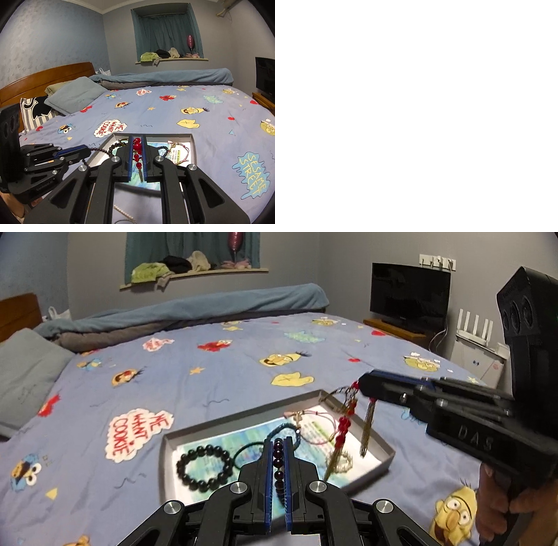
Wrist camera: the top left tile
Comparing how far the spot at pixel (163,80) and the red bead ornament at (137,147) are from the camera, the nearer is the red bead ornament at (137,147).
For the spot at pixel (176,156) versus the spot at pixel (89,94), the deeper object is the spot at pixel (89,94).
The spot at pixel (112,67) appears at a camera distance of 2.40 m.
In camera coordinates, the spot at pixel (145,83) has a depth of 1.17 m.
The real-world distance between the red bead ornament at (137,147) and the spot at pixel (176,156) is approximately 0.22 m.
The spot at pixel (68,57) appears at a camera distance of 1.24 m.
